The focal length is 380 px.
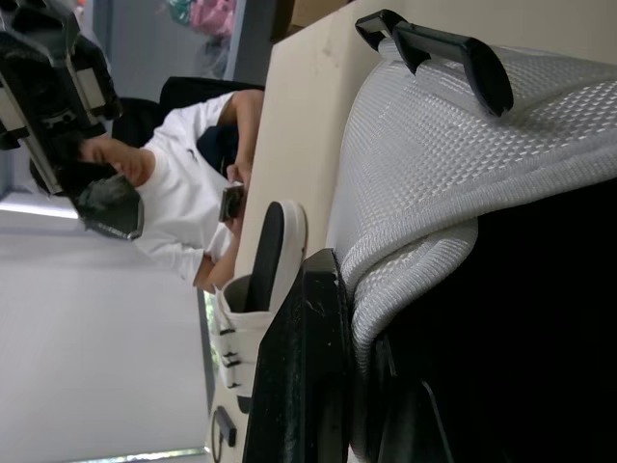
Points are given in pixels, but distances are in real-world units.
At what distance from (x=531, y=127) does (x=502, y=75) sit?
10 mm

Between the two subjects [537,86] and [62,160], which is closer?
[537,86]

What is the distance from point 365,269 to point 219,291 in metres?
0.382

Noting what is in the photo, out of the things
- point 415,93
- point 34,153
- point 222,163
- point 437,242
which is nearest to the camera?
point 437,242

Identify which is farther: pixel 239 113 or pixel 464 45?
pixel 239 113

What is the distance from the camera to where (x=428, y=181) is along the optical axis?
0.221ft

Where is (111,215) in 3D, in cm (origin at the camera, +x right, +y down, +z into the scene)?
(-9.1, -0.7, 17.4)

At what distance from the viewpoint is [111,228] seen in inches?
6.75

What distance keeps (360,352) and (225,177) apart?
99.8cm

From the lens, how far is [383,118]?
96 mm

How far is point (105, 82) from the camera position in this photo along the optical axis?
0.635 feet

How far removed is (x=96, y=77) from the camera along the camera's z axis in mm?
190

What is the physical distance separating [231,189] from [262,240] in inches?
17.90

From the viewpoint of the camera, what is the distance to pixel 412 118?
0.083 meters

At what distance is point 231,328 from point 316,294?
33.7 cm

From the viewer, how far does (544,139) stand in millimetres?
60

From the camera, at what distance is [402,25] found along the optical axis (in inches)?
3.51

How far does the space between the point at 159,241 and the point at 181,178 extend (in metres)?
0.190

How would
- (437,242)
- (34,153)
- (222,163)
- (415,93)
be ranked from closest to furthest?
(437,242)
(415,93)
(34,153)
(222,163)

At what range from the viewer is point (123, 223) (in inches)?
6.81

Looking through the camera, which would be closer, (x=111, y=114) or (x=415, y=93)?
(x=415, y=93)

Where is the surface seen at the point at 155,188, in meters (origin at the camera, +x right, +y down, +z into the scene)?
(-0.438, -0.122, 1.075)

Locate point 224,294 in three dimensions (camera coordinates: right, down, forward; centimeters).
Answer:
(-9.5, 7.0, 42.1)
